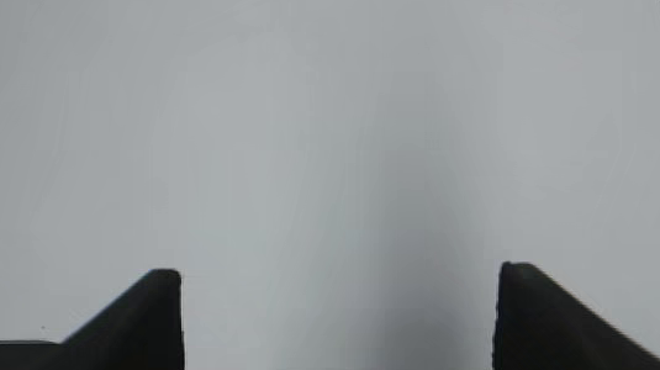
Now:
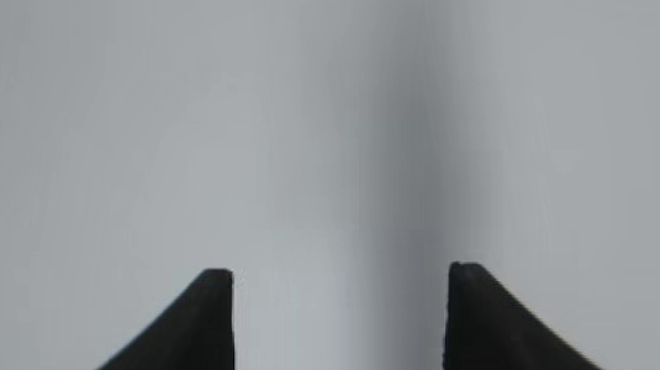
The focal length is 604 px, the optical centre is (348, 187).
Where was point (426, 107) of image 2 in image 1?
[410, 55]
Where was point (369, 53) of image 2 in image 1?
[359, 15]
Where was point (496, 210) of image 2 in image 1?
[479, 135]
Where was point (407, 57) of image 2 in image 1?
[392, 17]
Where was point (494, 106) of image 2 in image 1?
[469, 53]
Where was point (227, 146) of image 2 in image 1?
[235, 87]
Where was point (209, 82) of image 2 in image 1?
[221, 38]
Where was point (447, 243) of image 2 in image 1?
[436, 164]
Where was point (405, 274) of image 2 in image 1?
[398, 192]
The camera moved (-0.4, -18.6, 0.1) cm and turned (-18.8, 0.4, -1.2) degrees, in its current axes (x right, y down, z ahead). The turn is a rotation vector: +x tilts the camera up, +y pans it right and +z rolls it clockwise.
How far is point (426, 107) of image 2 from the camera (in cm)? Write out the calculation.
In image 1: (410, 55)
Lens distortion: small
Corrected for the turn = (410, 55) rotated by (18.8, -0.4, 1.2) degrees = (420, -176)
Parallax in y = -176 - 107 = -283 px
Pixels from centre = -176 - 187 = -363 px
Depth = (focal length * move down - pixels from centre * move ahead) / parallax = (604 * (-18.6) - (-363) * 0.1) / (-283) = (-11234.4 - (-36.3)) / (-283) = -11198.1 / (-283) = 39.6 cm
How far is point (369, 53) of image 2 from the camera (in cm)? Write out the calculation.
In image 1: (359, 15)
Lens distortion: small
Corrected for the turn = (359, 15) rotated by (18.8, -0.4, 1.2) degrees = (363, -231)
Parallax in y = -231 - 53 = -284 px
Pixels from centre = -231 - 187 = -418 px
Depth = (focal length * move down - pixels from centre * move ahead) / parallax = (604 * (-18.6) - (-418) * 0.1) / (-284) = (-11234.4 - (-41.8)) / (-284) = -11192.6 / (-284) = 39.4 cm
